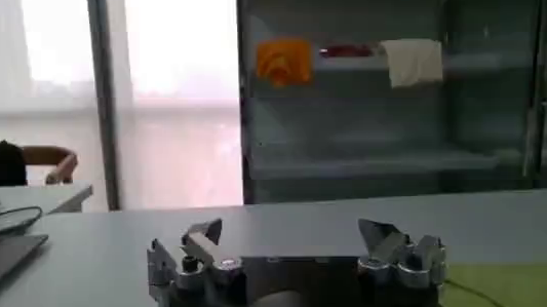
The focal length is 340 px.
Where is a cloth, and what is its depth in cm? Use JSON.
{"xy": [415, 56], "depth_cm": 116.3}
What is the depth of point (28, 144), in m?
1.735
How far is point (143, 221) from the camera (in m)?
0.556
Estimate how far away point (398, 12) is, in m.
1.529
